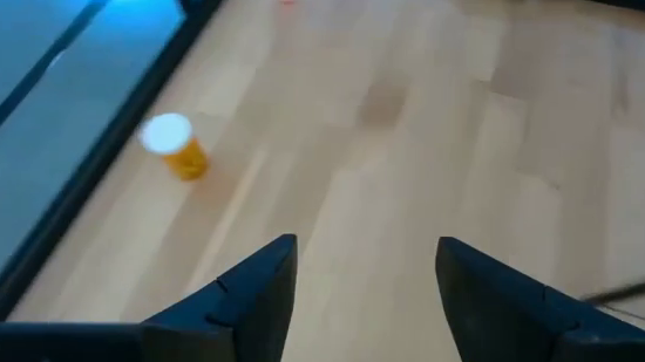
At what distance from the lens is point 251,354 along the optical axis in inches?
2.64

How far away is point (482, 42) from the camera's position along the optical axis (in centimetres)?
49.1

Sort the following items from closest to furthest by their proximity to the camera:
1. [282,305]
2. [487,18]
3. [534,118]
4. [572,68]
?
[282,305] < [534,118] < [572,68] < [487,18]

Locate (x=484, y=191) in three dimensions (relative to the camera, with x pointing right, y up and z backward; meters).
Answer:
(0.172, -0.011, -0.396)

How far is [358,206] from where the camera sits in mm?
396

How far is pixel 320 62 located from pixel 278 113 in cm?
9.2

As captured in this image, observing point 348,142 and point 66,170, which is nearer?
point 348,142

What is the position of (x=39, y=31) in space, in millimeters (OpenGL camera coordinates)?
(-1349, 715, -1847)

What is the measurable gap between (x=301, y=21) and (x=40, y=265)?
420mm

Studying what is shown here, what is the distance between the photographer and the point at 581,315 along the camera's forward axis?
60 millimetres

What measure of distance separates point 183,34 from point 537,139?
1.508ft

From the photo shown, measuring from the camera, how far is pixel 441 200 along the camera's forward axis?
39.4 cm

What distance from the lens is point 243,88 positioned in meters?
0.475

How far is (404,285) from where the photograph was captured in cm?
35.7

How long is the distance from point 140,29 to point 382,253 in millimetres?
1881

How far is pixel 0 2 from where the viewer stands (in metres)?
1.945

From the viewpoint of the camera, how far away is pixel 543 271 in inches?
13.99

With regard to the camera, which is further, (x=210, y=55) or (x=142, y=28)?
(x=142, y=28)

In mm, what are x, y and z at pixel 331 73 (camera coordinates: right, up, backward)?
(11, 136, -480)

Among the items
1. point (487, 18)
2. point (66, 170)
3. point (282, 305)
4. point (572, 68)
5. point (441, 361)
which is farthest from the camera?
point (66, 170)

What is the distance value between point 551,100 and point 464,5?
7.24 inches

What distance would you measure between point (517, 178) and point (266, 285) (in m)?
0.395
